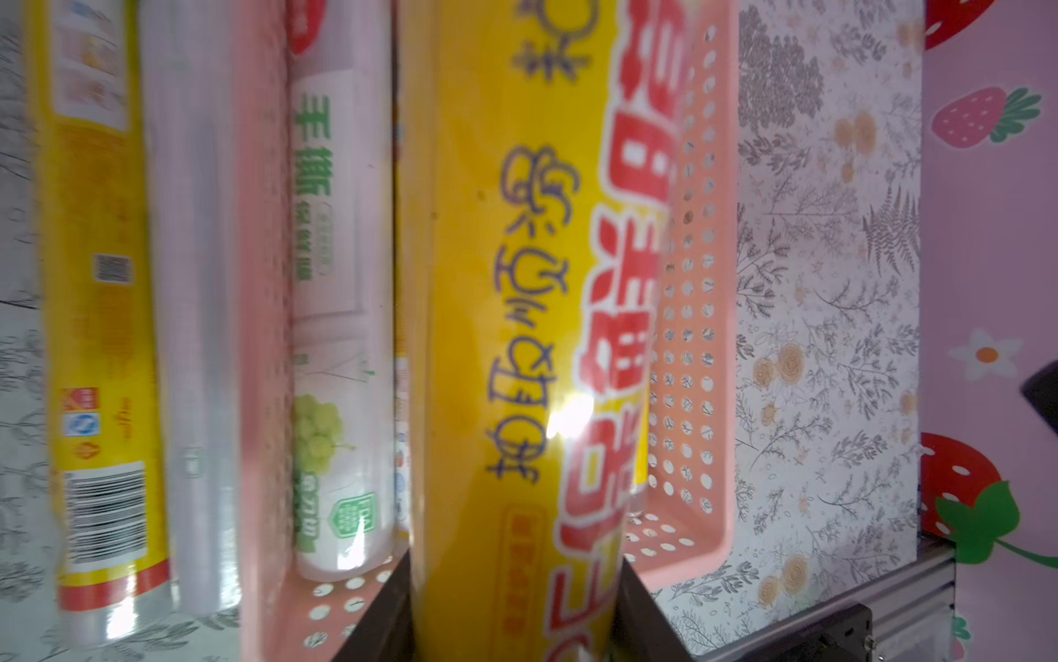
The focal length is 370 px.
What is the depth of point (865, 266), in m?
0.411
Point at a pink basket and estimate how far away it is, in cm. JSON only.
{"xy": [678, 545], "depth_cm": 23.9}
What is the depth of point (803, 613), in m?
0.381
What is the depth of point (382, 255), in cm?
18.4
